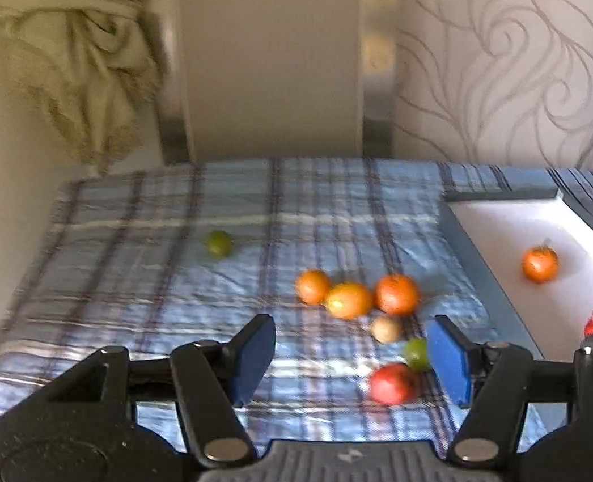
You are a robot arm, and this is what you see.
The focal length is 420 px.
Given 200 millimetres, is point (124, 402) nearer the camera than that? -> yep
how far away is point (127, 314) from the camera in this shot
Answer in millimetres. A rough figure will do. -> 379 millimetres
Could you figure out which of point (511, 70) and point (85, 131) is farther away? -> point (511, 70)
